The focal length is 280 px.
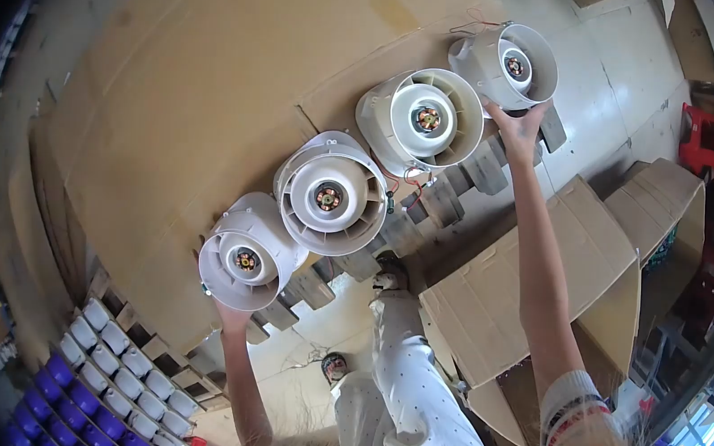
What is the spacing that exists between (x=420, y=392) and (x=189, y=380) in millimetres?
999

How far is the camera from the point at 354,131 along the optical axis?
0.358 m

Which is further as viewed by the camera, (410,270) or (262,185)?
(410,270)

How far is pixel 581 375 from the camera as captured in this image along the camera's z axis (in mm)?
157

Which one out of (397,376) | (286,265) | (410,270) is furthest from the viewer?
(410,270)

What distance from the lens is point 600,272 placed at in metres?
0.343

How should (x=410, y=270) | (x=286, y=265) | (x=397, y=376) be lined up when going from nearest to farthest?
(x=286, y=265), (x=397, y=376), (x=410, y=270)

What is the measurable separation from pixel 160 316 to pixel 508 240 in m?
0.725

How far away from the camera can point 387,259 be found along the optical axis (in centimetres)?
79.2

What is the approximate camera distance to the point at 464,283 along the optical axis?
465 mm

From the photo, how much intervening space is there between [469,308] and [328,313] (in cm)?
52.6

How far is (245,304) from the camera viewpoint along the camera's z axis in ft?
1.170

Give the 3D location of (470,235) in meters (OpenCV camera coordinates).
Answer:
(0.319, 0.032, 0.730)

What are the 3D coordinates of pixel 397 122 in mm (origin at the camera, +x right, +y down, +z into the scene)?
(46, -118, 306)

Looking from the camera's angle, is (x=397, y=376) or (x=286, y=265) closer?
(x=286, y=265)

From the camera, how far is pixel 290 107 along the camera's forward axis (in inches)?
13.60

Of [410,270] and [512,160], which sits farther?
[410,270]

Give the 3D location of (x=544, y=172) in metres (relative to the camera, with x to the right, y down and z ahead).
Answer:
(0.590, -0.168, 0.717)

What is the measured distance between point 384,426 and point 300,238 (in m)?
0.415

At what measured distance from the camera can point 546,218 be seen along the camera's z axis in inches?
12.05

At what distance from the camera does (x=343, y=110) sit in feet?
1.162

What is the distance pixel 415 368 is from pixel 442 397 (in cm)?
6.7

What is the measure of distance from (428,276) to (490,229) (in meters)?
0.223
